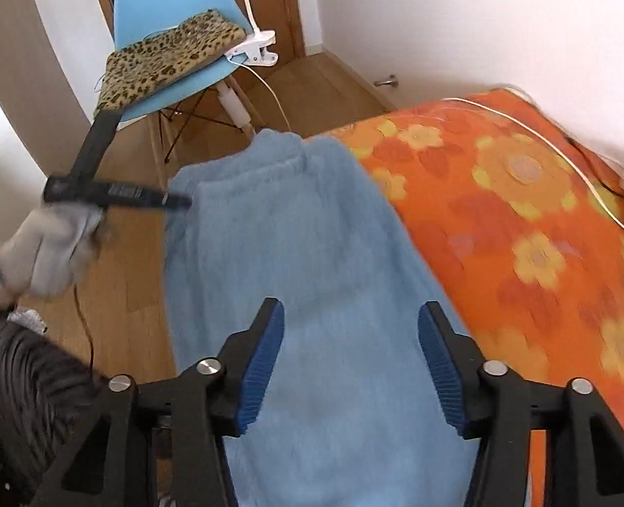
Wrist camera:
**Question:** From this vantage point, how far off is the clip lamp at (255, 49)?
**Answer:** 53.7 cm

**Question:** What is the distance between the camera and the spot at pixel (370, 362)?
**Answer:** 24.7 cm

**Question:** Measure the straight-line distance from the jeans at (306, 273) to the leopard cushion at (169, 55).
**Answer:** 64.3 cm

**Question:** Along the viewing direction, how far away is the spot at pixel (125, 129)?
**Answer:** 133.1 cm

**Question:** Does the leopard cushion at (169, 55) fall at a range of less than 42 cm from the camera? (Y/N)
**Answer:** N

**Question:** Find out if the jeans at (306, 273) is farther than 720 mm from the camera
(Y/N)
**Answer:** N

